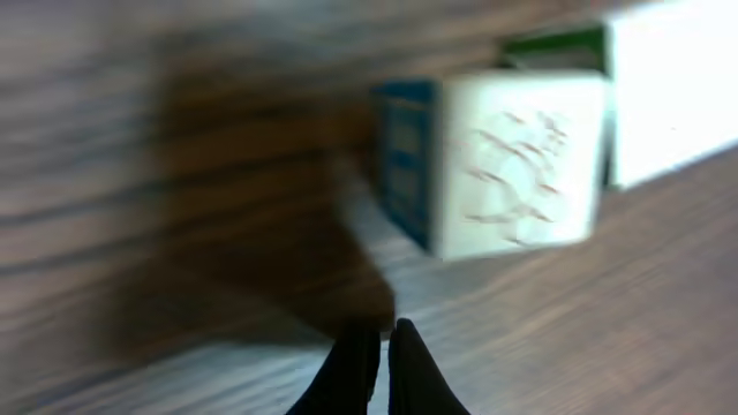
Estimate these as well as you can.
1. Which is more close to camera, the green-edged cube near column 668, row 93 or the spot at pixel column 677, row 228? Reply in plain English.
It looks like the green-edged cube near column 668, row 93 is nearer.
2. Estimate depth: the spot at pixel column 351, row 284. In cm, please. Reply in plain English.
Depth: 9.2 cm.
3. how far away is the spot at pixel column 277, row 203 from the camera in this shot
In cm, please. Reply in plain English.
About 8.1 cm.
4. What's the depth to the spot at pixel column 600, row 135, in cm? Reply in plain English.
Maybe 6.1 cm.
5. how far away is the spot at pixel column 296, row 395 from the camera in this shot
In cm, please. Reply in plain English.
9.8 cm, roughly.
